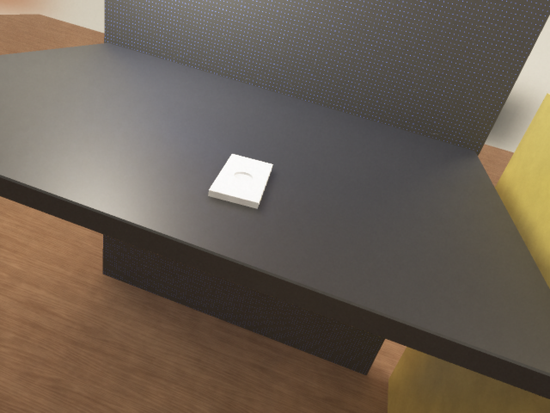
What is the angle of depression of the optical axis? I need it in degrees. 29
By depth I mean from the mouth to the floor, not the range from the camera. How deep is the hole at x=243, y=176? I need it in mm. 4
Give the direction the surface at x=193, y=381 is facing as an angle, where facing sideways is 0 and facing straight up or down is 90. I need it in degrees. 90
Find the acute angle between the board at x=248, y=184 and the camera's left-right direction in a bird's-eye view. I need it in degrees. 82
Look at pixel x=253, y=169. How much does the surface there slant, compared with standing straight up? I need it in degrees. 90
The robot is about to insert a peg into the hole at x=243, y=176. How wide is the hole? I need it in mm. 28
